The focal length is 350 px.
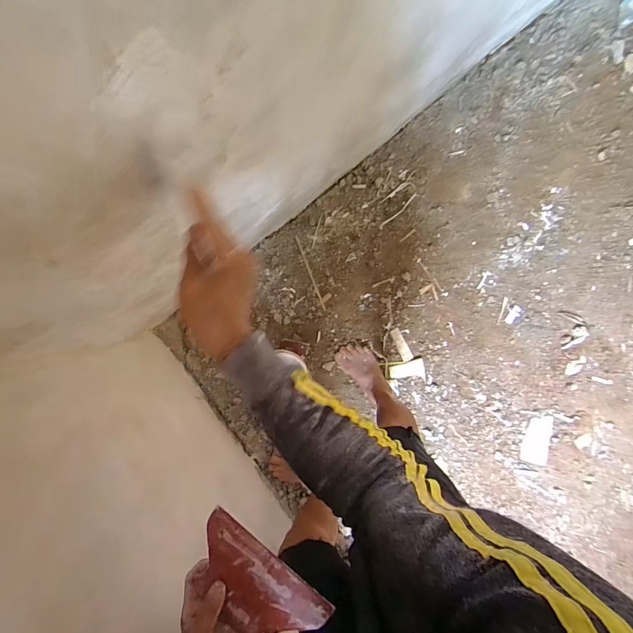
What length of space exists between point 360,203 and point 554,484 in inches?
46.70

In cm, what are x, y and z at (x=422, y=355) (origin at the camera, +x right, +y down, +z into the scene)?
(35.9, 13.5, 123.1)

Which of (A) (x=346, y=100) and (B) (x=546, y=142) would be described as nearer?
(A) (x=346, y=100)

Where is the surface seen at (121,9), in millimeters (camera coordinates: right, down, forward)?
(-107, -167, 188)

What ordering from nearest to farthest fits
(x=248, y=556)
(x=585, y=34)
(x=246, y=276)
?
(x=246, y=276), (x=248, y=556), (x=585, y=34)

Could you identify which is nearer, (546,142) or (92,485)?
(92,485)

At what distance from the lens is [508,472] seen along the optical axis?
1256mm

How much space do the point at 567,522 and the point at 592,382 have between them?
0.496 m

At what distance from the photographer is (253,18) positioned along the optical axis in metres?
0.265

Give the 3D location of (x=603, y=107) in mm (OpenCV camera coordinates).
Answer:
(916, -669, 1214)

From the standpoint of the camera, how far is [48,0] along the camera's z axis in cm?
15.8

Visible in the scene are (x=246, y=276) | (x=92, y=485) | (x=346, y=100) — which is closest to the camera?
(x=246, y=276)

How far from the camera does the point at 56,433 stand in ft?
1.491

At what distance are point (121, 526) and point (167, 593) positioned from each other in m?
0.112

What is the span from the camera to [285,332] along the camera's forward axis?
3.770 feet

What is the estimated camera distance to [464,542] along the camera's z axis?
24.7 centimetres

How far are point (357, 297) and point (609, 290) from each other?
2.749 feet

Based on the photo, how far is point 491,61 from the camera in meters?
1.152

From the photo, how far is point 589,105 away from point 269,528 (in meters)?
1.640

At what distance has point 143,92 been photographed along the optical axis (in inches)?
9.53

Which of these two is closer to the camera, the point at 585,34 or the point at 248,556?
the point at 248,556

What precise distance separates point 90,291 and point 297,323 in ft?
2.428

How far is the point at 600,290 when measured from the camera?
48.51 inches
